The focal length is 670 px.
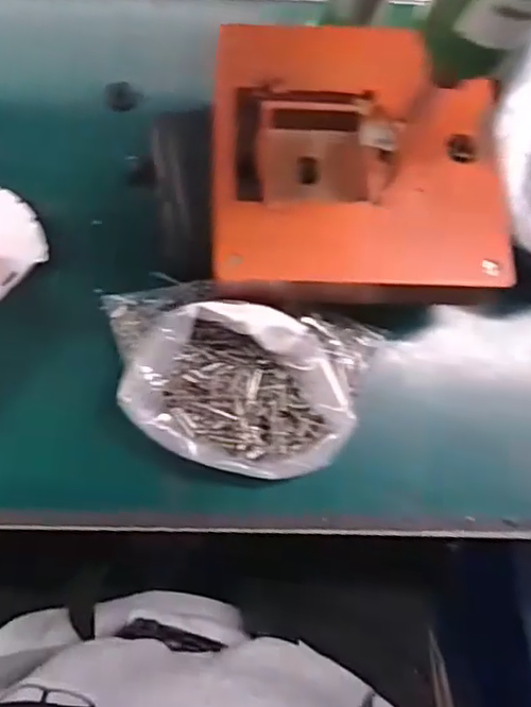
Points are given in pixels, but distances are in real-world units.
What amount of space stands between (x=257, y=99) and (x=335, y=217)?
0.260 feet

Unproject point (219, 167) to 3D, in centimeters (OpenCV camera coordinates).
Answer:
(-2.5, -10.1, 34.9)

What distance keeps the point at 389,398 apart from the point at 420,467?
44mm

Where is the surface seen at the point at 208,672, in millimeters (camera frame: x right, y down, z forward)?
(-30, 153, 344)

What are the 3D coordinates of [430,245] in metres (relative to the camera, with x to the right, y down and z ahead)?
(0.085, -0.058, 0.360)

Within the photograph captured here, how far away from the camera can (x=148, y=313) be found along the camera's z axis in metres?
0.380

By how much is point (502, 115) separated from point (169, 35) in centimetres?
21.4

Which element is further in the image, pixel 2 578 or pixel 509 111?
pixel 2 578

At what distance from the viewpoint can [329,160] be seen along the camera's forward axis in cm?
38.4

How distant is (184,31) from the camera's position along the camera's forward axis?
0.424 meters

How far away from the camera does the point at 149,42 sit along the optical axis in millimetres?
422

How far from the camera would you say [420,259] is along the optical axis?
1.180 feet

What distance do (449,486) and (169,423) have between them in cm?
16.8

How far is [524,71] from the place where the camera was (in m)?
0.373

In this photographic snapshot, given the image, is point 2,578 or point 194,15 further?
point 2,578

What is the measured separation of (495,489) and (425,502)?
3.9 cm

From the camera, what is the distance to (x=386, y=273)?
1.183 feet

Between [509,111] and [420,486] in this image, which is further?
[420,486]

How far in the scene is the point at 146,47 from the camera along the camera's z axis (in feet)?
1.382

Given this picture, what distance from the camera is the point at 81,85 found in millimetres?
414

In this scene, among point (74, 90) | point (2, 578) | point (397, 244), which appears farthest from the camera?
point (2, 578)

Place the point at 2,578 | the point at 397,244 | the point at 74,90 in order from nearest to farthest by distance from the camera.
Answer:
the point at 397,244, the point at 74,90, the point at 2,578

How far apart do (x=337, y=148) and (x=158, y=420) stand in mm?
185
